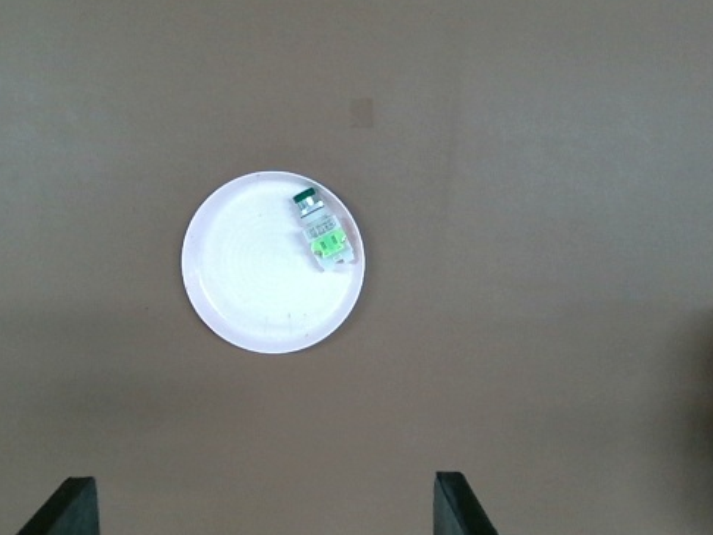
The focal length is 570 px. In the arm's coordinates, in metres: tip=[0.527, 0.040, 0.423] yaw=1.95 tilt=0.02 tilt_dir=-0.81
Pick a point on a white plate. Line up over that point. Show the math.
White plate: pixel (260, 290)
Going straight down, the gripper lands at: (305, 291)
Gap right in the image: about -0.046 m
Gap up in the image: about 0.002 m
Image right, in the arm's axes = (cos(yaw), sin(yaw)) = (cos(1.95), sin(1.95)) = (-0.370, 0.929)
Image up, in the arm's axes = (-sin(yaw), cos(yaw)) = (-0.929, -0.370)
Move = gap right * image right + gap up * image up = -0.046 * (-0.370, 0.929) + 0.002 * (-0.929, -0.370) = (0.015, -0.043) m
Target = tip + move = (0.527, 0.040) + (0.015, -0.043) = (0.542, -0.003) m
Length of the move = sqrt(0.015^2 + (-0.043)^2) = 0.046 m
Lined up before the move (within 0.02 m)? 0.046 >= 0.02, so no
